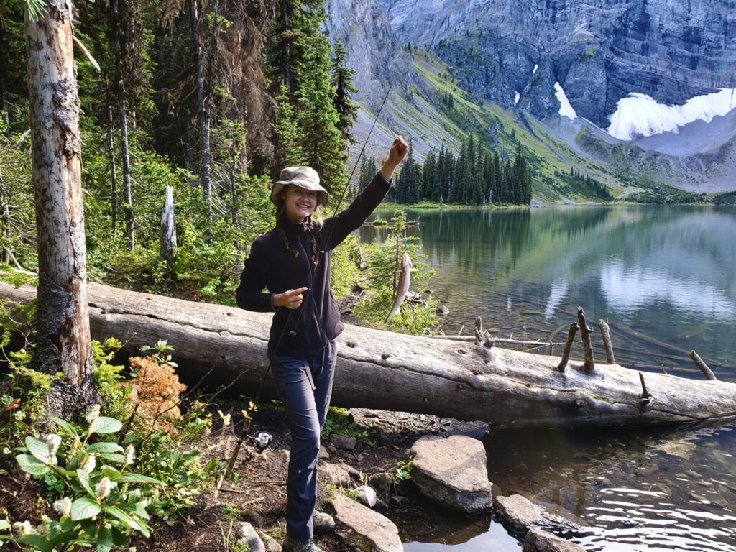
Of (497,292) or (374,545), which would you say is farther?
(497,292)

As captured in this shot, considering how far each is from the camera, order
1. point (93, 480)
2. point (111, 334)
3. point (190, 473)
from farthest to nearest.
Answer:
point (111, 334) > point (190, 473) > point (93, 480)

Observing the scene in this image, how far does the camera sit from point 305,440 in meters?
3.64

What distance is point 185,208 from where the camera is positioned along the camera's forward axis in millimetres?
13180

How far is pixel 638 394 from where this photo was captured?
7.66 m

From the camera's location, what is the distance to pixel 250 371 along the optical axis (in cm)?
643

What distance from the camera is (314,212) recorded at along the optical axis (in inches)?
162

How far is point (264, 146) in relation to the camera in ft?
67.9

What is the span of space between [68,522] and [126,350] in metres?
4.09

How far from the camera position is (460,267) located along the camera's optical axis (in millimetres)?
28812

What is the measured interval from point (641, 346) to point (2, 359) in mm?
15551

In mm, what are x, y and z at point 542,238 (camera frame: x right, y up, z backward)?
(17040, 3689, -48000)

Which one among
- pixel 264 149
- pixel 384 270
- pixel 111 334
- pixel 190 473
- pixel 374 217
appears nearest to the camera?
pixel 190 473

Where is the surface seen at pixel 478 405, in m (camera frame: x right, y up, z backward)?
(1.57, -1.84, -7.01)

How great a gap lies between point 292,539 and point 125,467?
1349 millimetres

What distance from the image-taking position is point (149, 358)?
4.86 m

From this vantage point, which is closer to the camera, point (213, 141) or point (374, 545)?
point (374, 545)

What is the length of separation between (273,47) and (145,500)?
2322cm

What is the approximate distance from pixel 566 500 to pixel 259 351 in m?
4.23

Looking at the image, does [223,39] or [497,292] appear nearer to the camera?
[223,39]

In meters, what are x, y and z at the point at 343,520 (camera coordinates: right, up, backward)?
(-0.22, -2.19, -4.39)

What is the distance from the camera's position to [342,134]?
88.6ft

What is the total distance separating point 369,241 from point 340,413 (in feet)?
115
